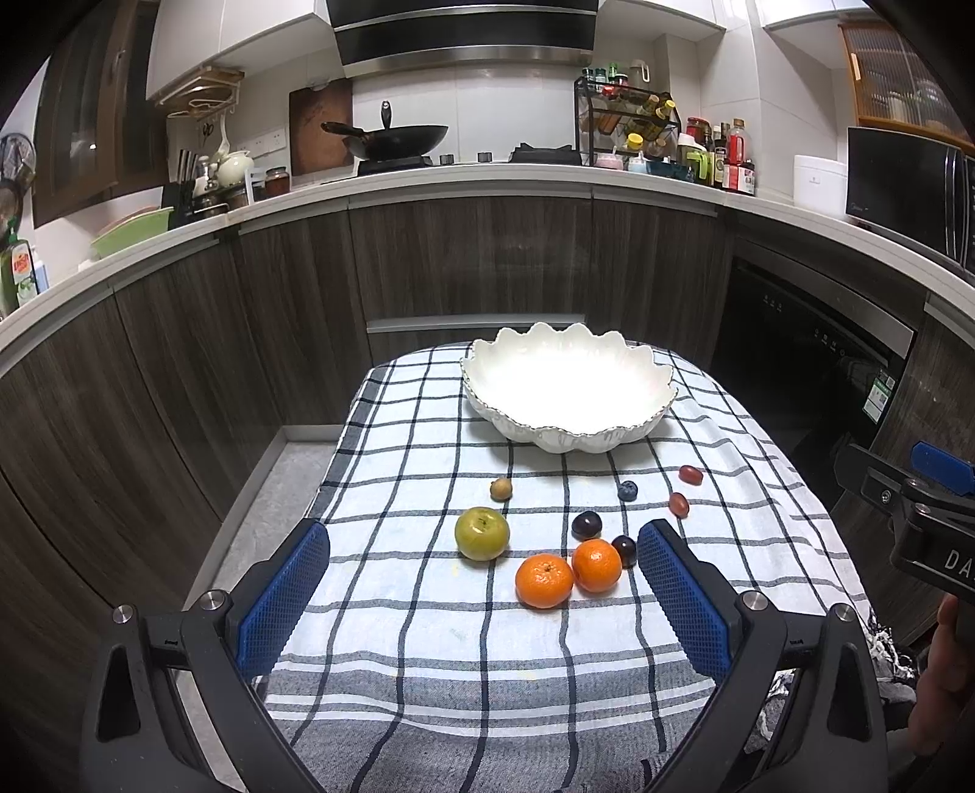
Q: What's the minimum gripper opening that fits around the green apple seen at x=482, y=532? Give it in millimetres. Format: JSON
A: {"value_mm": 46}
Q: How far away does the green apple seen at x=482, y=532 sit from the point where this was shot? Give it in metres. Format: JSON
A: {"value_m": 0.30}
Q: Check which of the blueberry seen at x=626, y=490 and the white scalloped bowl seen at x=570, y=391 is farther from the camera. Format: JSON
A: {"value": "white scalloped bowl"}
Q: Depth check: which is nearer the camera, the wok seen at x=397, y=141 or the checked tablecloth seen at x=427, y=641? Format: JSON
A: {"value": "checked tablecloth"}
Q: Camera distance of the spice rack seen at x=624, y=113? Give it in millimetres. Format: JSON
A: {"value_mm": 871}
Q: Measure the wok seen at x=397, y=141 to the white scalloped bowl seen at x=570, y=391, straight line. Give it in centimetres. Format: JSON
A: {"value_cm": 87}
